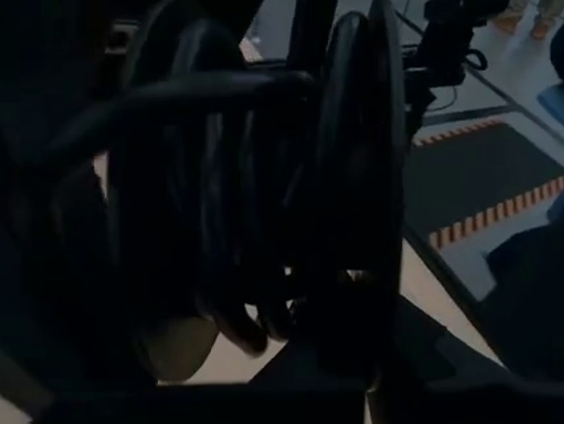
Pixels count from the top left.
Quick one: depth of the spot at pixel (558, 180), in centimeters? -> 173.6
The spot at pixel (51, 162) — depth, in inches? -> 2.9
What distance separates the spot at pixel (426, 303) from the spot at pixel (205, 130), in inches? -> 12.0
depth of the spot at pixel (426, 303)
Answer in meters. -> 0.346
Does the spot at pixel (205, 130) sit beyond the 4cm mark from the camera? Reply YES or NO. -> YES
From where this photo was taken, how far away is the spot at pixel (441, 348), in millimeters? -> 64
